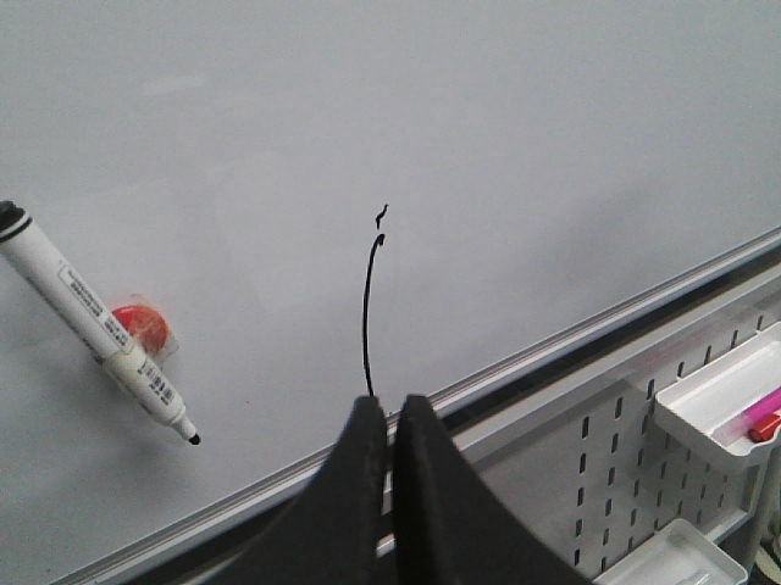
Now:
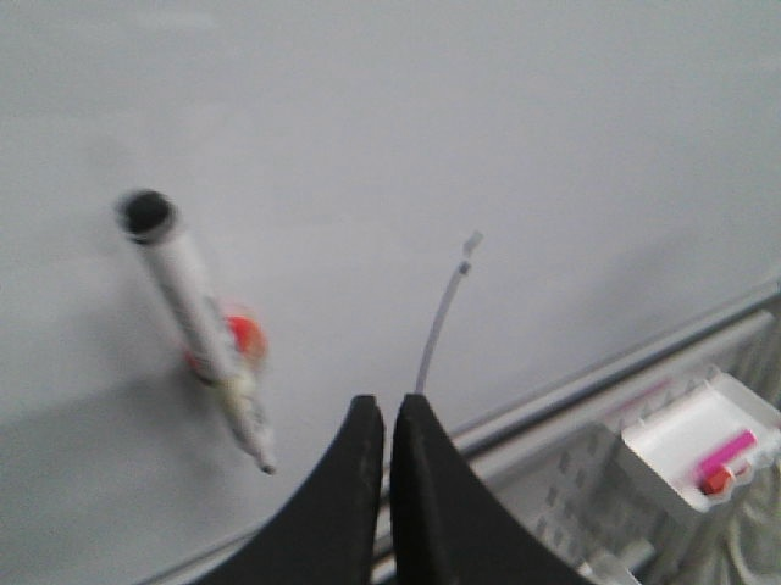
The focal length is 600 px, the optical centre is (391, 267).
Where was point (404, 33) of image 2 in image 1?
[233, 24]
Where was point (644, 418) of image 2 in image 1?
[683, 376]
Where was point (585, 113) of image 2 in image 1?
[471, 68]
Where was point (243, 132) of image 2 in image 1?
[95, 136]
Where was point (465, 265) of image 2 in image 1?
[382, 237]
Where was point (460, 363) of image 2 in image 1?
[412, 332]
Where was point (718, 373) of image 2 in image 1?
[773, 322]
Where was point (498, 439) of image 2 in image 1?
[495, 410]
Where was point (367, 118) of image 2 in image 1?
[220, 107]
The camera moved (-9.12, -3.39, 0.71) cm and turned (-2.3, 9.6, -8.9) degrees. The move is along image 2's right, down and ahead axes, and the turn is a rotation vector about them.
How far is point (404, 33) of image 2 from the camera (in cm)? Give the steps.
Same point in image 1: (233, 24)
Lens distortion: small
Without the rotation = (233, 24) rotated by (2.3, -9.6, 8.9) degrees = (161, -51)
Shift in x = 161 − 404 = -243 px
Pixels from centre = 161 − 391 = -230 px
Depth = (focal length × move right − pixels from centre × move ahead) / shift = (600 × (-9.12) − (-230) × 0.71) / (-243) = (-5472 − (-163.3)) / (-243) = -5308.7 / (-243) = 21.8 cm
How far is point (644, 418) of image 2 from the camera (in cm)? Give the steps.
Same point in image 1: (683, 376)
Lens distortion: small
Without the rotation = (683, 376) rotated by (2.3, -9.6, 8.9) degrees = (549, 379)
Shift in x = 549 − 644 = -95 px
Pixels from centre = 549 − 391 = 158 px
Depth = (focal length × move right − pixels from centre × move ahead) / shift = (600 × (-9.12) − 158 × 0.71) / (-95) = (-5472 − 112.18) / (-95) = -5584.18 / (-95) = 58.8 cm
